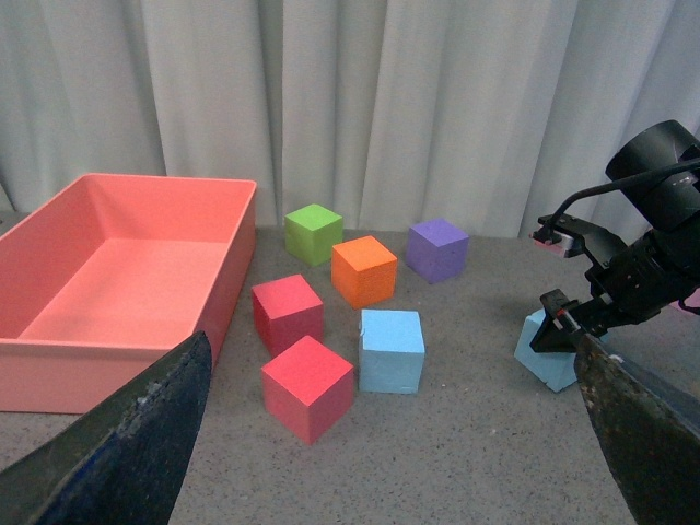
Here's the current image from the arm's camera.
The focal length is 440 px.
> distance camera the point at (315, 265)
approximately 62.8cm
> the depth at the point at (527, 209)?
approximately 71.8cm
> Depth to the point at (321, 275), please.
approximately 61.4cm
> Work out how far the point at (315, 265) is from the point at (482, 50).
approximately 36.6cm
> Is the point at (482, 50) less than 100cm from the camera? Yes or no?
yes
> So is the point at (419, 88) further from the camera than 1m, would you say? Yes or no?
no
